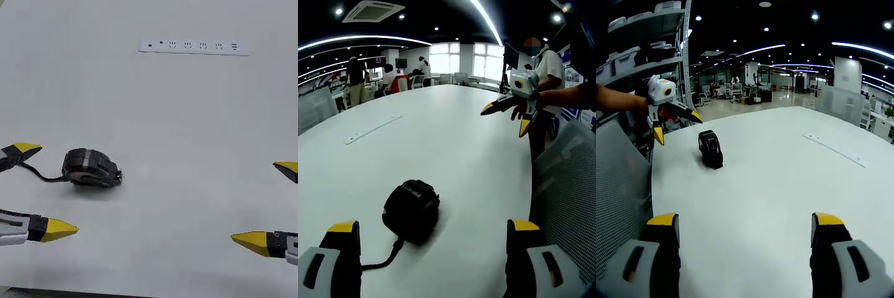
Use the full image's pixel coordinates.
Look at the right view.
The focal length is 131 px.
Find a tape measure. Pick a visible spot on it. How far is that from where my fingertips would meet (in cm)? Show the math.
Where the fingertips would meet: pixel (750, 213), depth ≈ 12.5 cm
Tape measure: pixel (711, 149), depth ≈ 33.6 cm
Ahead = object depth − fingertip depth = 33.6 − 12.5 = 21.1 cm
Right of the fingertips ≈ -9.8 cm
Down from the fingertips ≈ -7.2 cm
Total distance = √(ahead² + right² + down²) = √(21.1² + (-9.8)² + (-7.2)²) = 24.4 cm
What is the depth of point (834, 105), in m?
0.879
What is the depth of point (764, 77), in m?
5.342
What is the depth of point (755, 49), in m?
4.291
